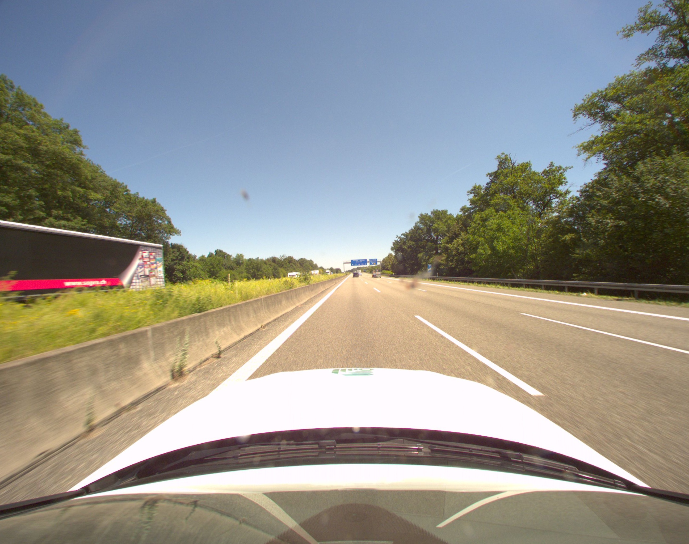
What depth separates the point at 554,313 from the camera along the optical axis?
353 inches

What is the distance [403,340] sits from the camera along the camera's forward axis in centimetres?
575

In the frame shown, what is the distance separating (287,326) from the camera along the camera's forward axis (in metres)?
7.66

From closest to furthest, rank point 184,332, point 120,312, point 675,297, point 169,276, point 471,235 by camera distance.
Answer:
1. point 120,312
2. point 184,332
3. point 675,297
4. point 169,276
5. point 471,235

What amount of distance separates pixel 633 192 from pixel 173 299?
24176 millimetres

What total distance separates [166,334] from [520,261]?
119 feet

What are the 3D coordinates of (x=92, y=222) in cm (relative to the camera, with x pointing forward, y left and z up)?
(4117, 4104, 763)

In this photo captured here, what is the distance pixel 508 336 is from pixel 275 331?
5.74 metres

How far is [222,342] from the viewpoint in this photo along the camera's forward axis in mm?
5147

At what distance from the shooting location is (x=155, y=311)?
4.11m

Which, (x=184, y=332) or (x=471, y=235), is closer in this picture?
(x=184, y=332)

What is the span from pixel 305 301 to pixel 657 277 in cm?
1980

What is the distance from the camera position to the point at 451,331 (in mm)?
6625

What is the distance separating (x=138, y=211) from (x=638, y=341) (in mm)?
64632

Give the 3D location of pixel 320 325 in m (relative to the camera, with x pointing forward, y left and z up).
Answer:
(7.68, 0.87, -1.61)

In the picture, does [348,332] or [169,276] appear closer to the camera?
[348,332]

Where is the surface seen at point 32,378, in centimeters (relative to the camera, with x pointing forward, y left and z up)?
(227, 279, -94)

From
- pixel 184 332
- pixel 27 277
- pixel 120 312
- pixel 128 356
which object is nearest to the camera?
pixel 128 356

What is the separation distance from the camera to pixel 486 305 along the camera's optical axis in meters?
11.4

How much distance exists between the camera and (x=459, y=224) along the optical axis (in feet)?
173

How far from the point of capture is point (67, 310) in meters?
3.43

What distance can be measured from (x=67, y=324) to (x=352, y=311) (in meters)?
8.05

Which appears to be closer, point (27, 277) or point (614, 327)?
point (614, 327)
